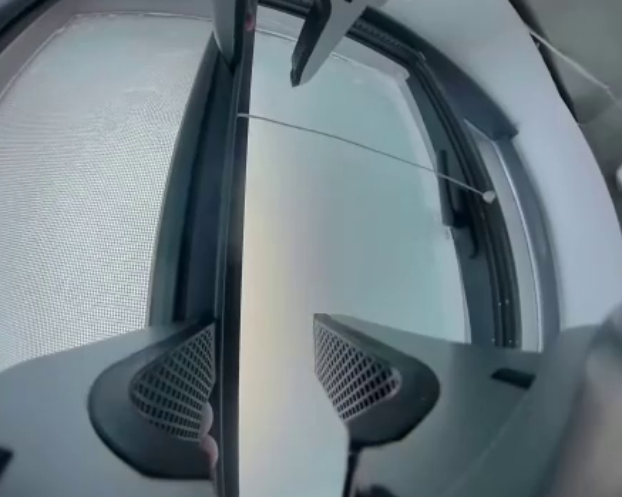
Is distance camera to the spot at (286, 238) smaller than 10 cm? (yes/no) no
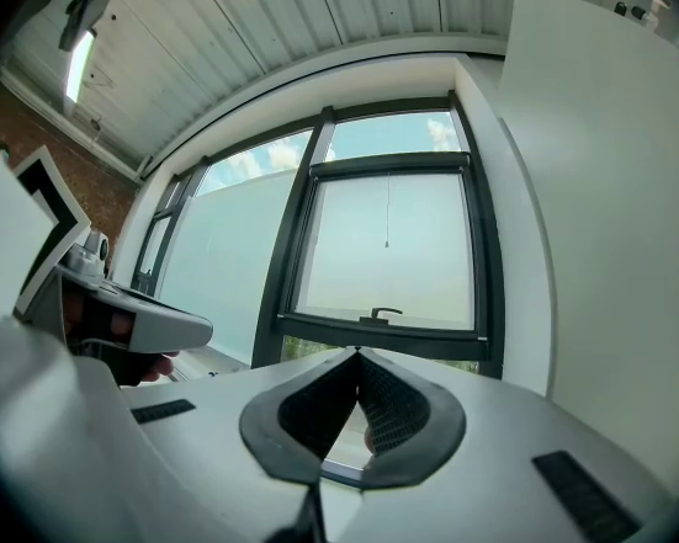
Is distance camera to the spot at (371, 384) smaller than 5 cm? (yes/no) no
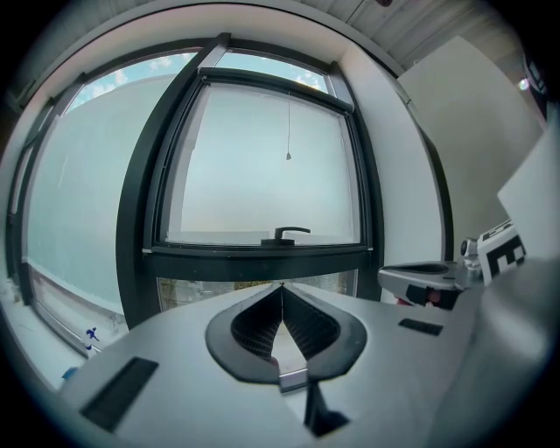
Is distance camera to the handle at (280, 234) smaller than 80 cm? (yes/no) yes
